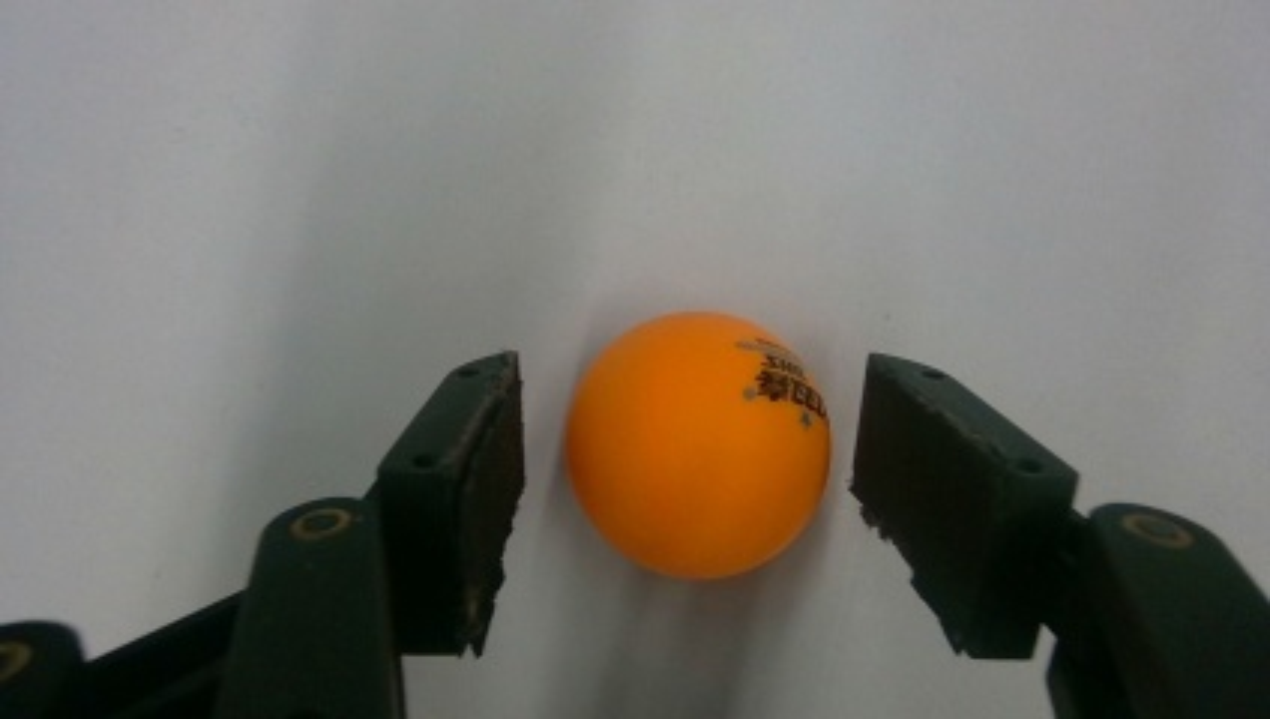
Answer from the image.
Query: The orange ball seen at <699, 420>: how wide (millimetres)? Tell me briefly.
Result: The span of the orange ball seen at <699, 420> from edge to edge is 38 millimetres.
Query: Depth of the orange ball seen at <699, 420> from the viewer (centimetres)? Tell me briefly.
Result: The camera is separated from the orange ball seen at <699, 420> by 8.8 centimetres.
